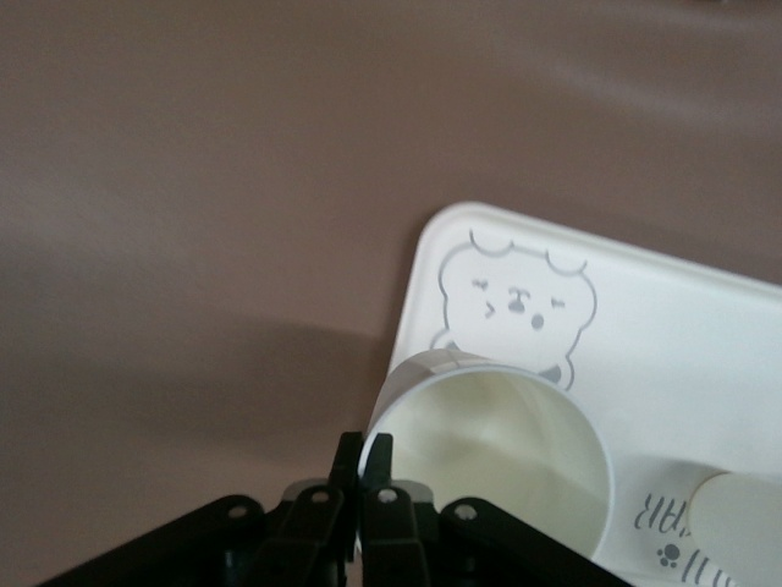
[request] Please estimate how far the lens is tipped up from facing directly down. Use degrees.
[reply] 7 deg
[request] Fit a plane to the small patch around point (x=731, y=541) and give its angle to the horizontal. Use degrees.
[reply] 88 deg
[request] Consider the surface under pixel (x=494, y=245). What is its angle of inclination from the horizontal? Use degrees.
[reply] 1 deg
